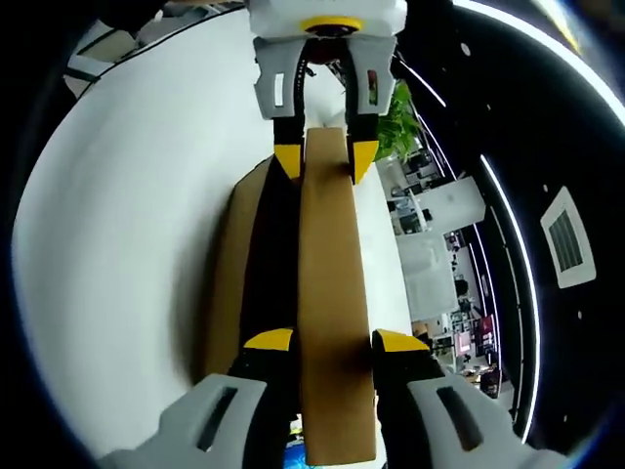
spatial distance the surface at column 236, row 86 to the surface at column 372, row 174 - 82.7cm
estimated depth of the surface at column 236, row 86 - 34.0cm
range to the surface at column 468, row 261 - 440.4cm
